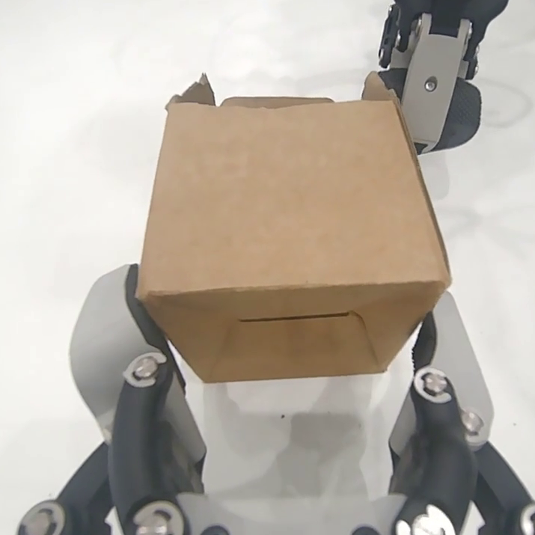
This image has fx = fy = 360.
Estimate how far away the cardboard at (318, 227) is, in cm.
9.6
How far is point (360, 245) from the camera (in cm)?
9.3
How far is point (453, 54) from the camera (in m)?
0.145
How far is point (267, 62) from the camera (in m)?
0.283
